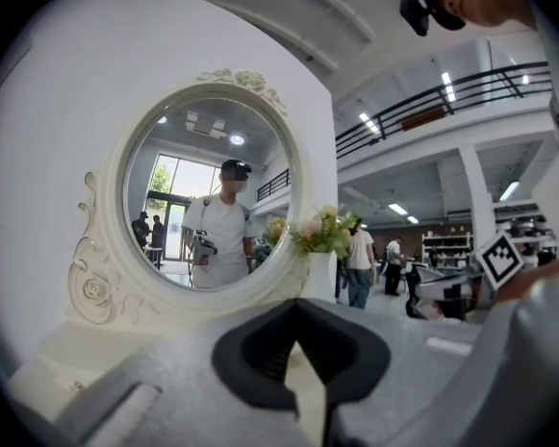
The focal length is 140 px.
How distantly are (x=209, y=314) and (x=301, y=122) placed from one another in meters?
0.75

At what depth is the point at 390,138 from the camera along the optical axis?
2.02 metres

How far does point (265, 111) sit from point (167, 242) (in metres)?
0.53

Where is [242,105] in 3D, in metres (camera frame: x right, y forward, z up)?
(-0.137, 0.439, 0.427)

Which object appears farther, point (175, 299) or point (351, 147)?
point (351, 147)

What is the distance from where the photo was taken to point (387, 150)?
6.851 ft

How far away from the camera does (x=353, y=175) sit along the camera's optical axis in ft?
9.09

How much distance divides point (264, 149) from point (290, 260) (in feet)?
1.24

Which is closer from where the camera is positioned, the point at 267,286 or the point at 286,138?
the point at 267,286

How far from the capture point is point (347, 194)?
371.9cm

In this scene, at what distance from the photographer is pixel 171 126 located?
32.7cm

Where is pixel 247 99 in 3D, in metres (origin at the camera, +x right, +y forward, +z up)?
(-0.120, 0.433, 0.449)

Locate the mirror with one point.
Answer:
(207, 214)

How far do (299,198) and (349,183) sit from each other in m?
3.09

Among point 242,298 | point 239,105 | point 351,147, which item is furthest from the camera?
point 351,147

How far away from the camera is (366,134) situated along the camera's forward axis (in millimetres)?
2731

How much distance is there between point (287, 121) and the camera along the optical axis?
0.49 meters

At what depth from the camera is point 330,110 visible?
0.73 m
